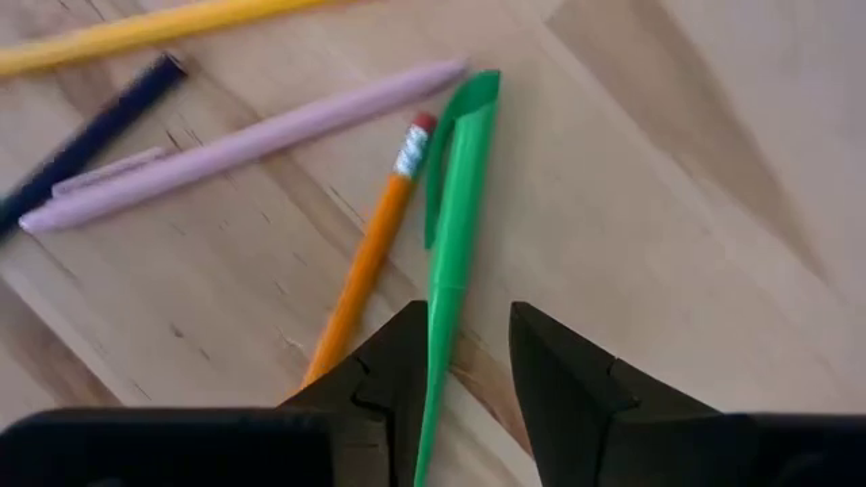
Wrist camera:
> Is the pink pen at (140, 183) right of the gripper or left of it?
left
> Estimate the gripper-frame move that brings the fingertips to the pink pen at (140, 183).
left 0.105 m, then up 0.027 m, then forward 0.040 m
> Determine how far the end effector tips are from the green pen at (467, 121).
0.058 m
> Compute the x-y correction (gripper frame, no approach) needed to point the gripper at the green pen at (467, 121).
left 0.001 m, then up 0.046 m
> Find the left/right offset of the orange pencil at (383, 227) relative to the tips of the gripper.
left 0.026 m
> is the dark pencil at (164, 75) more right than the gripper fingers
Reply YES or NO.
NO
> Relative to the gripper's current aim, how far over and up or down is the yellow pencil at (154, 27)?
left 0.098 m, then up 0.074 m
